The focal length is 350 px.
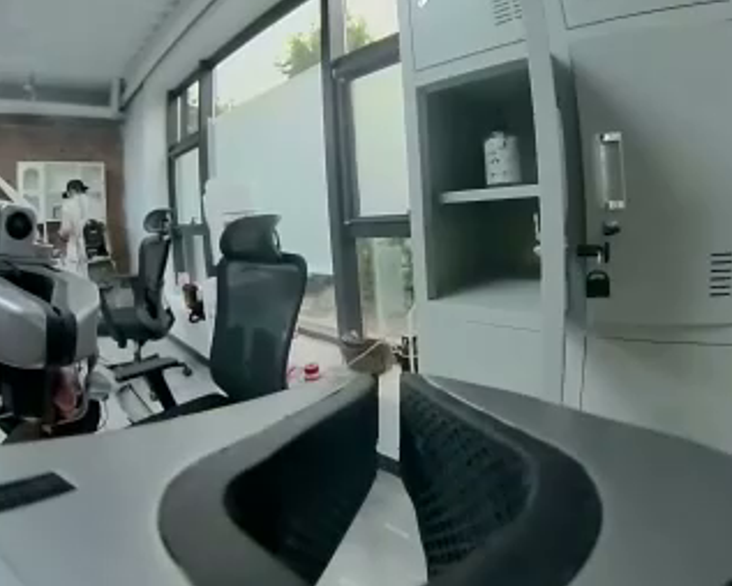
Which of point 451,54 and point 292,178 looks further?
point 292,178

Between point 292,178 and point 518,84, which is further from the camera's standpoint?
point 292,178

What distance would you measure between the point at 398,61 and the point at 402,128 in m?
0.324

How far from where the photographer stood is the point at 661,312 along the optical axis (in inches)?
15.81

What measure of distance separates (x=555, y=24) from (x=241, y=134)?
244.3 cm

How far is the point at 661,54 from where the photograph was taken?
30.2cm

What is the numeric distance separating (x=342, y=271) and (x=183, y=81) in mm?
2869

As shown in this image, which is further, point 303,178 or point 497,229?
point 303,178

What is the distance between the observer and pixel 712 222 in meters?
0.332

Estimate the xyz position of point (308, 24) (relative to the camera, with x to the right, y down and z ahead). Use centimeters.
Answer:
(-38.6, -161.3, 171.5)

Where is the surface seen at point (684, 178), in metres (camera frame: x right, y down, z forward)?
(0.421, -0.129, 0.338)

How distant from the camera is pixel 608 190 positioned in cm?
40.1

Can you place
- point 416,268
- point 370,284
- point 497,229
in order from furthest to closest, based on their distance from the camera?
point 370,284 → point 497,229 → point 416,268

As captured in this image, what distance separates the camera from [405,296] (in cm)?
166.5

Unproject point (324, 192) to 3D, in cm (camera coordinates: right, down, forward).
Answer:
(-23.8, -55.4, 188.5)

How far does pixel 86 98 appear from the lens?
3.079m

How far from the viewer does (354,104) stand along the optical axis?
62.68 inches

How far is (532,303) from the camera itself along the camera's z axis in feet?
1.858

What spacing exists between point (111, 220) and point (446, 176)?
4.390m

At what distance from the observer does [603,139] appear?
0.385m

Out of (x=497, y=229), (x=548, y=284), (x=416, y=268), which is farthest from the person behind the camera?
(x=497, y=229)

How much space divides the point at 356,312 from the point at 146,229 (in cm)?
154.9

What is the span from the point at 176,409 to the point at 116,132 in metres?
3.903
